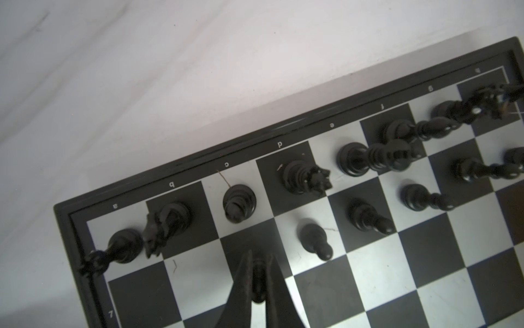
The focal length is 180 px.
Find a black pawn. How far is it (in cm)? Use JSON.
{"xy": [312, 235], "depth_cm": 10.7}
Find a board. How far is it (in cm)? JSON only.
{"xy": [437, 275], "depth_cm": 11.8}
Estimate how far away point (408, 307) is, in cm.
11.6
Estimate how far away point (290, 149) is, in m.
0.12
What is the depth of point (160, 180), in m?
0.11
